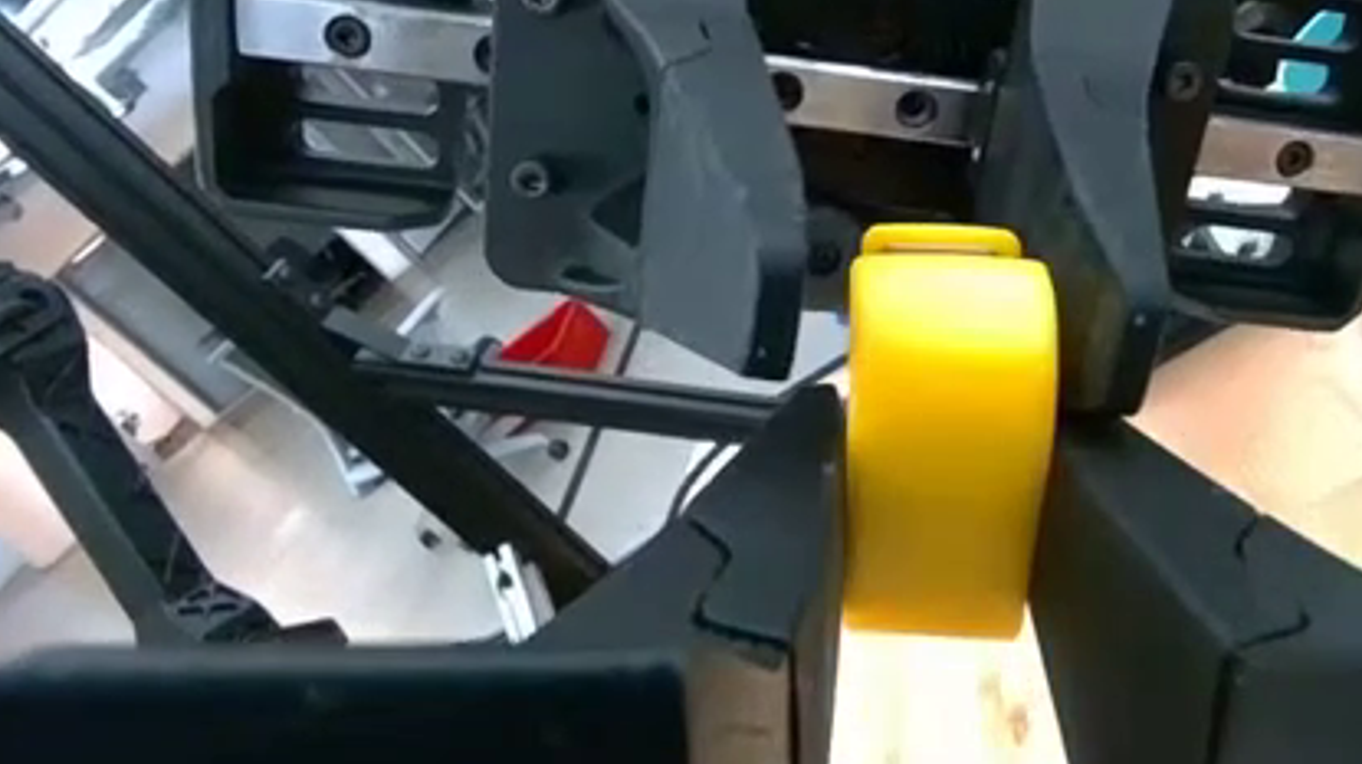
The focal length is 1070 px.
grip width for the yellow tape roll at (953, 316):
17 mm
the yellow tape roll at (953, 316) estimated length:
39 mm
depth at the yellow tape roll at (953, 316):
90 mm
